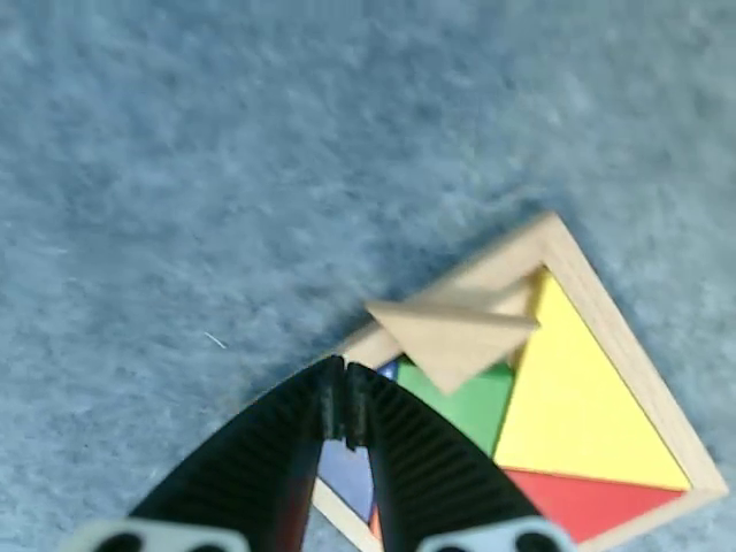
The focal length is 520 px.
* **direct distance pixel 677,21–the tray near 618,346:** 87 mm
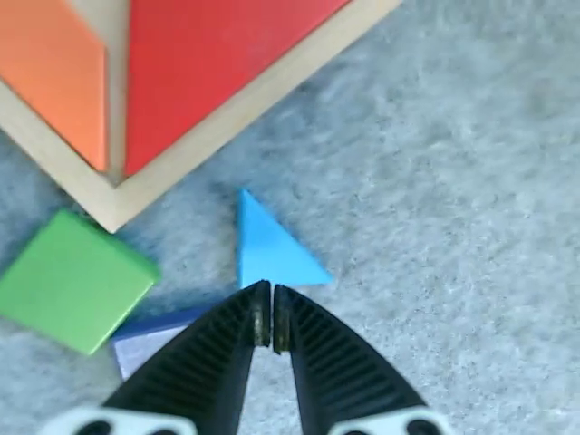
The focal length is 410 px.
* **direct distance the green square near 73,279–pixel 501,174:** 158 mm
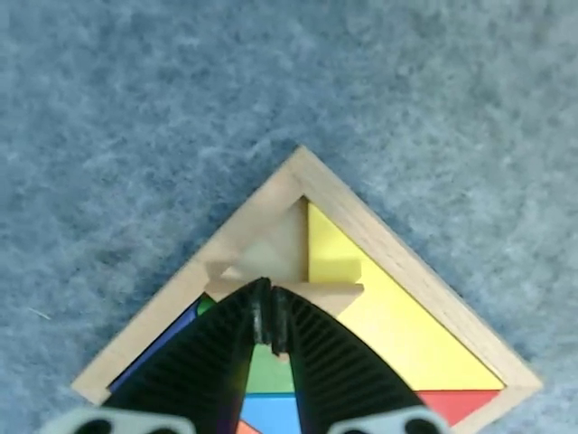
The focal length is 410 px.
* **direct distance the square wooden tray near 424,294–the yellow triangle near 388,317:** 14 mm
